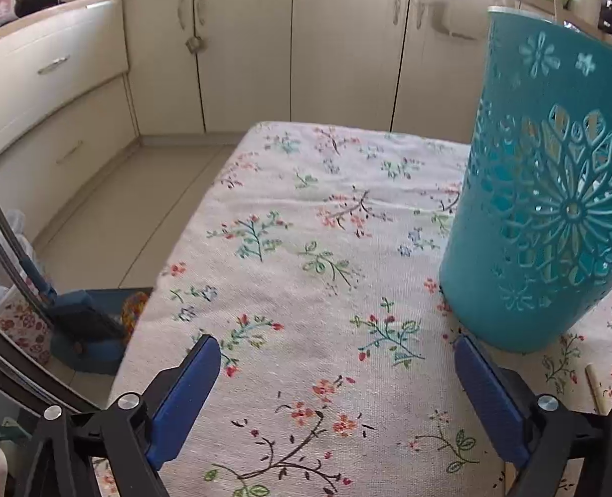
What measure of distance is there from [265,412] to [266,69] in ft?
3.573

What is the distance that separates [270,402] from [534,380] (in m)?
0.146

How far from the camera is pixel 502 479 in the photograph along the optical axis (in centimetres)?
9.1

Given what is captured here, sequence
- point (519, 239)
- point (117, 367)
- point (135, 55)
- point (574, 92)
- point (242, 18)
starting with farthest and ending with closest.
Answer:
point (135, 55) > point (242, 18) > point (117, 367) > point (519, 239) > point (574, 92)

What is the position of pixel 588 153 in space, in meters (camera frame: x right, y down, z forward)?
(0.088, -0.031, 0.062)

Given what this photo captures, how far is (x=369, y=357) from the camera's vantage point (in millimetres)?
147

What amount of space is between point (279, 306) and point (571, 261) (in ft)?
0.479

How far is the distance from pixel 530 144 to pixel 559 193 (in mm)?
21

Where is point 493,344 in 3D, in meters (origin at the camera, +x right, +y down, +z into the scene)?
(0.106, 0.055, 0.145)

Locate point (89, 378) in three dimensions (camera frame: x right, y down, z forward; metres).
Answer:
(-0.508, 0.290, 0.530)

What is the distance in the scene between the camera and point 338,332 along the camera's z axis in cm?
15.6

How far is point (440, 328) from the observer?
6.17 inches

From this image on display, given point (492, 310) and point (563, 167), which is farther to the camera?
point (492, 310)

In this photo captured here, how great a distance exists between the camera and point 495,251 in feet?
0.392

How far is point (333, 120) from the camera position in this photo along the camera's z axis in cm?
104.7

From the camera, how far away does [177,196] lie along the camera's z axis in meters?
0.998

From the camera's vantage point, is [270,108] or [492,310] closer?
[492,310]

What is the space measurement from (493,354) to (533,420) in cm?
10.0

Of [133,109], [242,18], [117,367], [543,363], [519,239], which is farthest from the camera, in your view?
[133,109]

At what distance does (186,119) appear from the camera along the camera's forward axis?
1.140 metres

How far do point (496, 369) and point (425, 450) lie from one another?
0.063 m

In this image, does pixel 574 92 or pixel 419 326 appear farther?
pixel 419 326

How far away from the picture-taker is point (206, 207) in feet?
0.742
